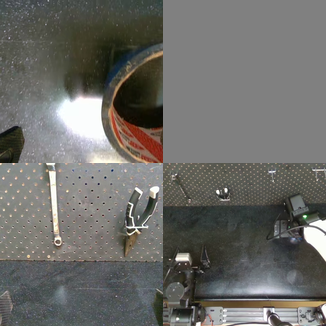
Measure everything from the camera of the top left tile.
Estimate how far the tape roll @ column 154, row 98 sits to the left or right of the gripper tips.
5.7 centimeters to the right, roughly.
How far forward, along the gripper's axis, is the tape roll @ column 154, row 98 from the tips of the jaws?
That'd be 4.4 centimeters.
